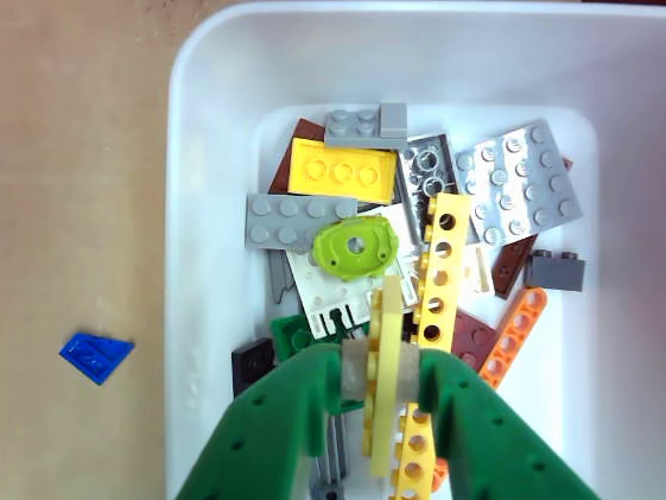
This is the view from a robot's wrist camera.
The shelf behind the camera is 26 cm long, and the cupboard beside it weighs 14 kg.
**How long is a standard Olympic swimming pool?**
A standard Olympic swimming pool is 50 metres long.

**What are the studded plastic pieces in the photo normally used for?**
Building toy models

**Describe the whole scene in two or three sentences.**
A green-fingered gripper is holding a yellow piece above a white plastic bin. The bin contains toy building pieces in grey, yellow, green, brown, orange and other colours. A small blue piece lies outside the bin on a tan surface.

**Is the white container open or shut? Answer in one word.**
Open

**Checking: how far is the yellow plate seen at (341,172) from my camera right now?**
0.207 m

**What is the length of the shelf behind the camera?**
The shelf behind the camera is 26 cm long.

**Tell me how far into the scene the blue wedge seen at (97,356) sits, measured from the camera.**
0.234 m

